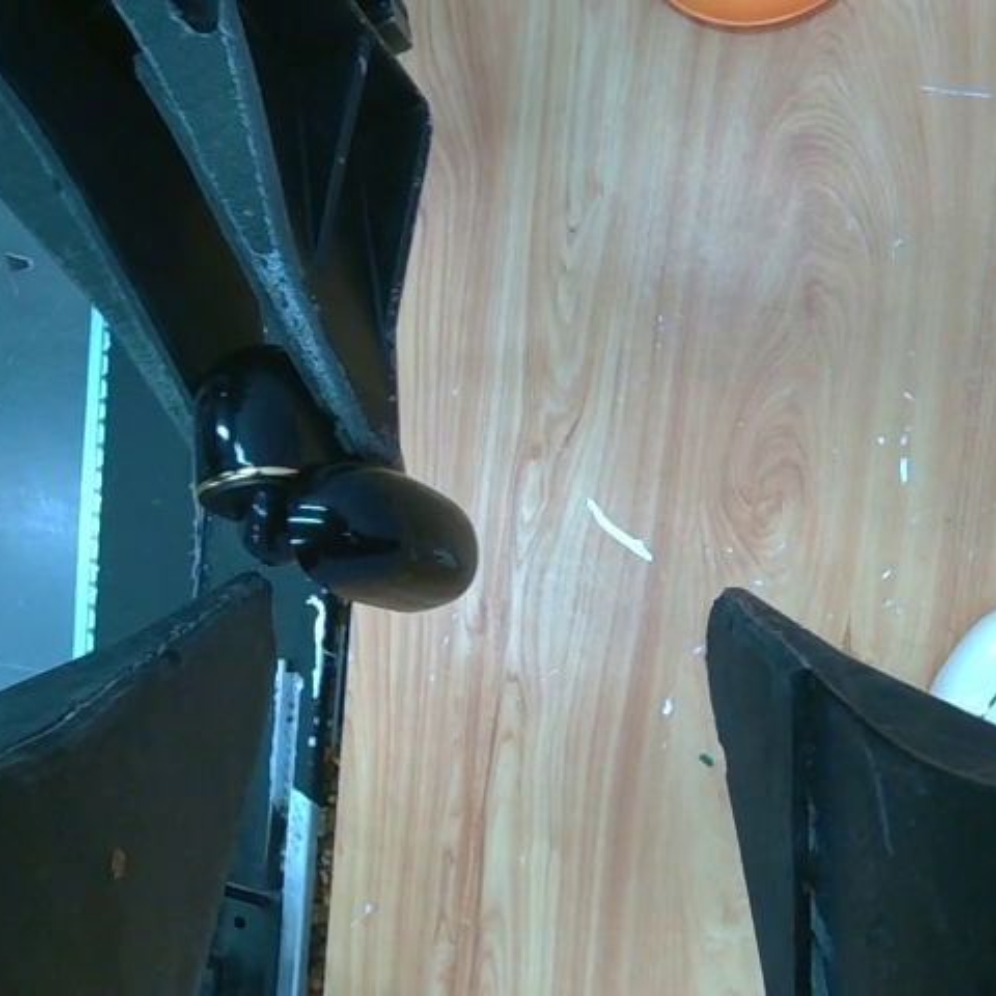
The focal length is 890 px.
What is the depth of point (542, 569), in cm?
35.7
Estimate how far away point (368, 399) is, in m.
0.161
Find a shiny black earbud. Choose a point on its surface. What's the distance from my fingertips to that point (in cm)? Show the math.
Where the fingertips would meet: pixel (488, 601), depth ≈ 14.9 cm
Shiny black earbud: pixel (335, 513), depth ≈ 14.5 cm
Forward = object depth − fingertip depth = 14.5 − 14.9 = -0.4 cm
Right of the fingertips ≈ -2.5 cm
Down from the fingertips ≈ -1.5 cm
Straight-line distance = √(forward² + right² + down²) = √((-0.4)² + (-2.5)² + (-1.5)²) = 2.9 cm
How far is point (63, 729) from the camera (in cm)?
8.5
